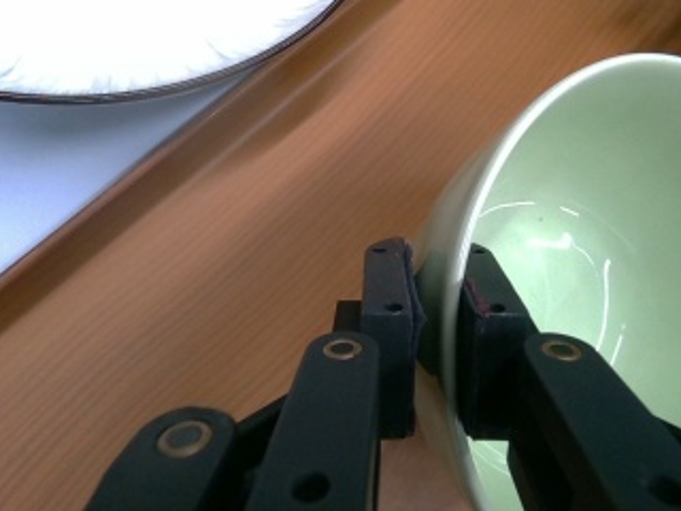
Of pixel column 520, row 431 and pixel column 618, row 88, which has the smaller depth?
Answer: pixel column 520, row 431
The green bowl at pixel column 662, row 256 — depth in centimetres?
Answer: 17.4cm
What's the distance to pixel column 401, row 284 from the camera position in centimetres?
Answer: 9.1cm
